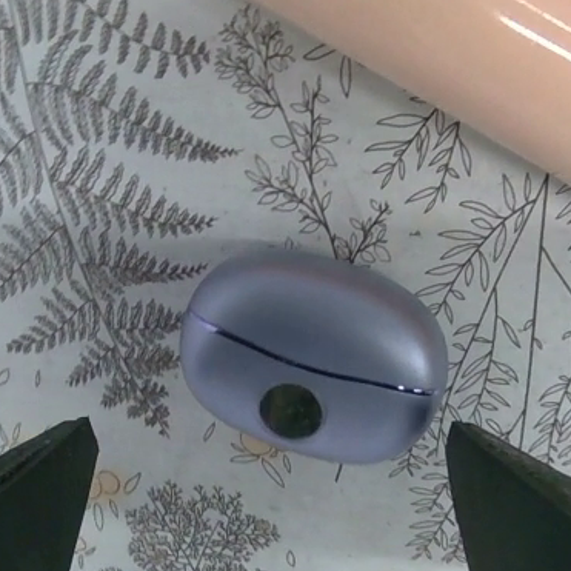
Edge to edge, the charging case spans 6.2 cm.
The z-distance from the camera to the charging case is 14.8 cm.
